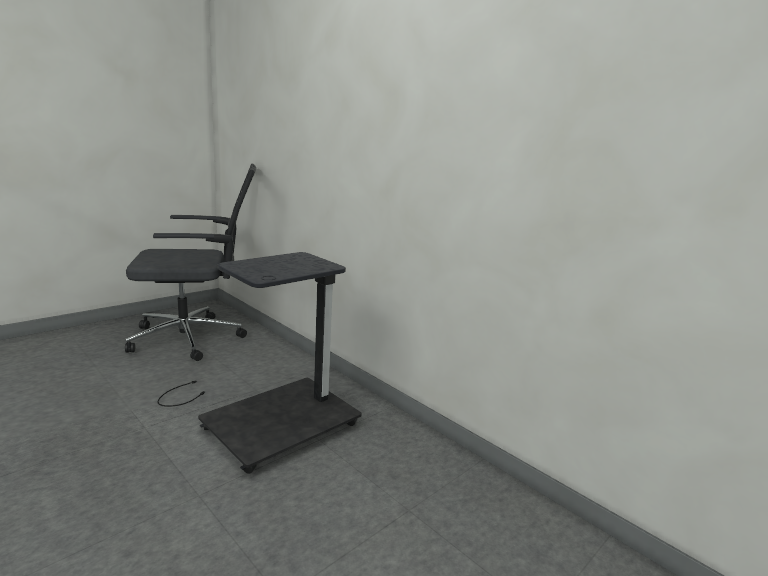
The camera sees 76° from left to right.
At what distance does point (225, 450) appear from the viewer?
187.3 centimetres

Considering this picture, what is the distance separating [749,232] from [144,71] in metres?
2.948

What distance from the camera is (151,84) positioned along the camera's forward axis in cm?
280.2

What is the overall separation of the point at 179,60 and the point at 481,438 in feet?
8.771

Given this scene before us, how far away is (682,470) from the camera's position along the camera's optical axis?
4.643ft

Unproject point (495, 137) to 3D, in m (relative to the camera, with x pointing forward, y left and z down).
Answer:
(1.675, -0.383, -0.516)

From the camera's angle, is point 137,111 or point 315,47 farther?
point 137,111

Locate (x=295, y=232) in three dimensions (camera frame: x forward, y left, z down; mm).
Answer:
(2641, 479, -300)

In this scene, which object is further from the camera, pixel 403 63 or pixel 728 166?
pixel 403 63

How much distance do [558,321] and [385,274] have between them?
0.822 meters

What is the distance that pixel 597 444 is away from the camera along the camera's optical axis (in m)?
1.591

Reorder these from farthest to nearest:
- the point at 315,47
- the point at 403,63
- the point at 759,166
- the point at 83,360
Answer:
1. the point at 83,360
2. the point at 315,47
3. the point at 403,63
4. the point at 759,166

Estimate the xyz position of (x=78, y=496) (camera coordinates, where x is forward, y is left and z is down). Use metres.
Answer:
(1.598, 1.000, 0.682)

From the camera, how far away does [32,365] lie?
7.821 ft

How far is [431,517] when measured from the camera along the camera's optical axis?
5.309 feet

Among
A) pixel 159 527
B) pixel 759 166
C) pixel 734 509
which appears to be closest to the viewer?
pixel 759 166

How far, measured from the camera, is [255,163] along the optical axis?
2820 millimetres

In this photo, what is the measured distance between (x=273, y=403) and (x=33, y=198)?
1.732m

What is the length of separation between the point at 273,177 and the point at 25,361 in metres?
1.546

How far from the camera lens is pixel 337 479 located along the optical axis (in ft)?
5.780

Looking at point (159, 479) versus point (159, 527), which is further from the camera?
point (159, 479)

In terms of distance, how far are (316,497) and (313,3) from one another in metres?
2.098

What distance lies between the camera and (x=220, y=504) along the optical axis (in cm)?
160.8
